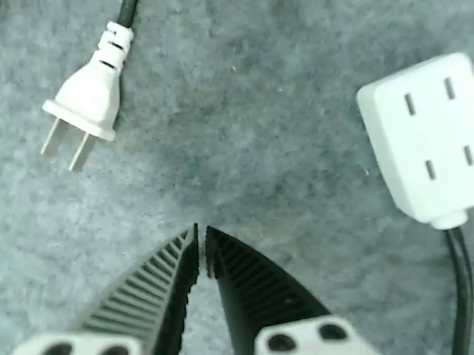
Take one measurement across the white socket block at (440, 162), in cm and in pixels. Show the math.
Actual size ≈ 5.1 cm
Endpoints: (409, 67), (461, 224)
Size in pixels = √((461 − 409)² + (224 − 67)²) = 165 px
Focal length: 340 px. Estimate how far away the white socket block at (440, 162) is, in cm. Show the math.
Depth = focal length × actual size / size in pixels = 340 × 5.1 / 165 = 10.5 cm
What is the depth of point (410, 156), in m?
0.097
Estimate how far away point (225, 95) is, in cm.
11.0
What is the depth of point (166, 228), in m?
0.122
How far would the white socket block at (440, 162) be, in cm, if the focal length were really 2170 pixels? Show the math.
Depth = focal length × actual size / size in pixels = 2170 × 5.1 / 165 = 67.1 cm
